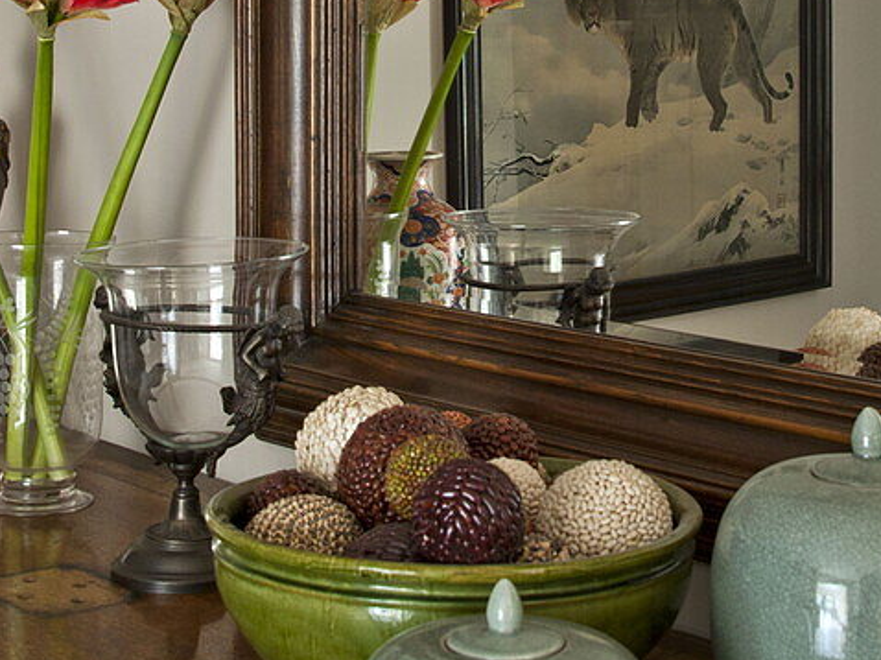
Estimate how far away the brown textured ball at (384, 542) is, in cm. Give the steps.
Edges: (344, 551), (415, 551)
True span ≈ 4.7 cm
Span in pixels = 415 - 344 = 71 px
Focal length ≈ 1780 px
Distance from the camera = focal length * true span / span in pixels = 1780 * 4.7 / 71 = 117.8 cm
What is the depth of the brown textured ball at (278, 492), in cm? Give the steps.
Edges: (242, 520), (320, 484)
True span ≈ 6.3 cm
Span in pixels = sqrt((320 - 242)^2 + (520 - 484)^2) = 86 px
Distance from the camera = focal length * true span / span in pixels = 1780 * 6.3 / 86 = 130.4 cm
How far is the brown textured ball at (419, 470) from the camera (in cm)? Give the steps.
Edges: (460, 437), (386, 513)
True span ≈ 7.3 cm
Span in pixels = sqrt((460 - 386)^2 + (513 - 437)^2) = 106 px
Distance from the camera = focal length * true span / span in pixels = 1780 * 7.3 / 106 = 122.6 cm
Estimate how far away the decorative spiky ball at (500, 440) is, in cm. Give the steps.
Edges: (462, 433), (537, 443)
True span ≈ 5.8 cm
Span in pixels = sqrt((537 - 462)^2 + (443 - 433)^2) = 76 px
Distance from the camera = focal length * true span / span in pixels = 1780 * 5.8 / 76 = 135.8 cm
